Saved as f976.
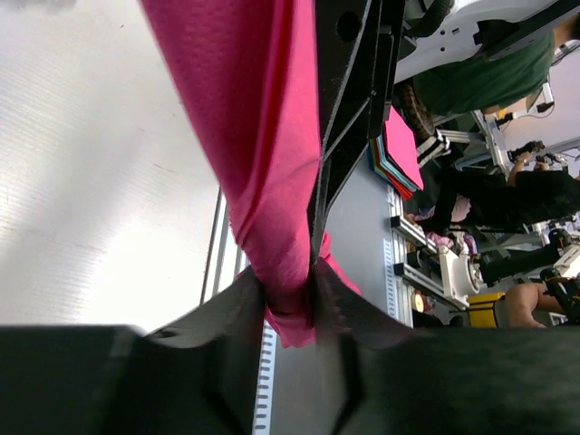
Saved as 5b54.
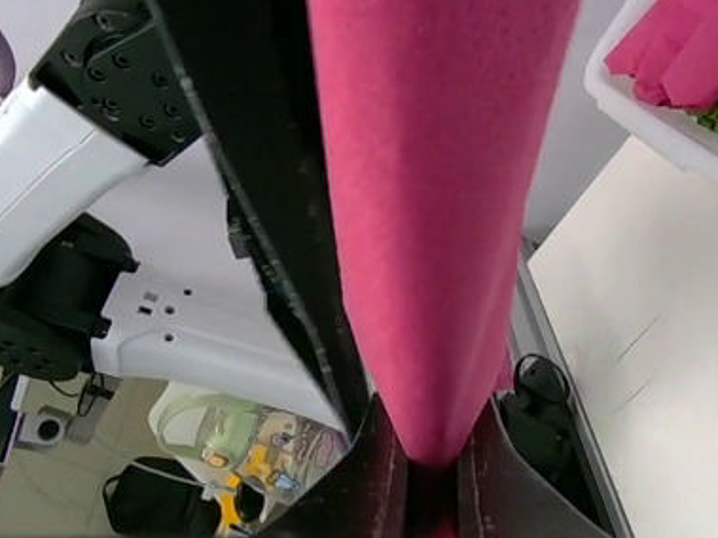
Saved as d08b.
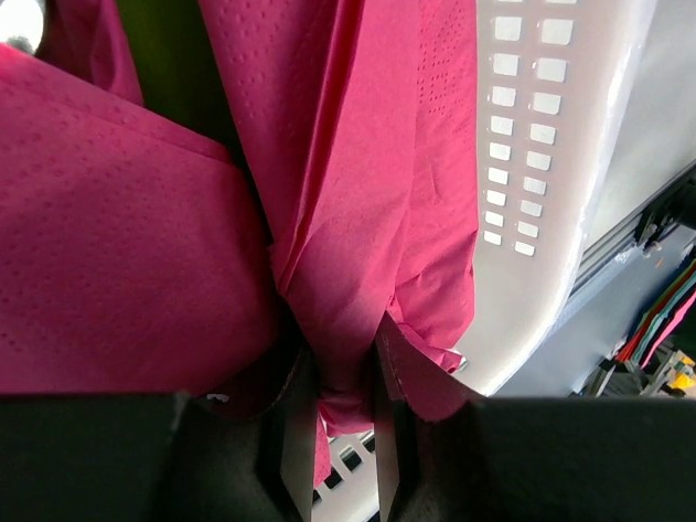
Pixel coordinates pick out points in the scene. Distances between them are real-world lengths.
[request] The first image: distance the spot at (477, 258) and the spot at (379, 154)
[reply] The distance is about 45.1 cm.
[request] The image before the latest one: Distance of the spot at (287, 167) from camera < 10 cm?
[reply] No
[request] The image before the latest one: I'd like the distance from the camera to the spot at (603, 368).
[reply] 55.2 cm or so.
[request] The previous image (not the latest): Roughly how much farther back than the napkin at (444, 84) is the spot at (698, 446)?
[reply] The spot at (698, 446) sits 35.6 cm further back.
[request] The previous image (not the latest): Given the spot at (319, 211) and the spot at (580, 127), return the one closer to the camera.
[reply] The closer one is the spot at (319, 211).
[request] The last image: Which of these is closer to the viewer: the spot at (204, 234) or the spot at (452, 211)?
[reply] The spot at (204, 234) is nearer the lens.
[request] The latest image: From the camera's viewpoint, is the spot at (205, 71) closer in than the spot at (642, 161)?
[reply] Yes
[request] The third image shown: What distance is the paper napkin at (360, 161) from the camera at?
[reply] 8.8 cm, roughly.
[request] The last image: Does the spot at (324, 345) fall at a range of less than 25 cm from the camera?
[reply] Yes
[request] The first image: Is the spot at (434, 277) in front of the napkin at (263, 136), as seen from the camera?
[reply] No
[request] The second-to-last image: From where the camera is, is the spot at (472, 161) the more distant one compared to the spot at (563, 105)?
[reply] No
